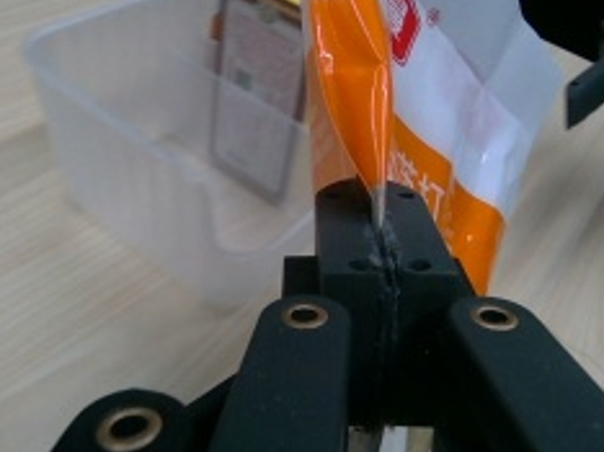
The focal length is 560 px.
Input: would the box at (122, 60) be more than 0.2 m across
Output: no
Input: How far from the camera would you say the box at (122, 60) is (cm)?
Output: It's roughly 31.2 cm from the lens.
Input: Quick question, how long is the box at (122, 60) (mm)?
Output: About 170 mm, I think.
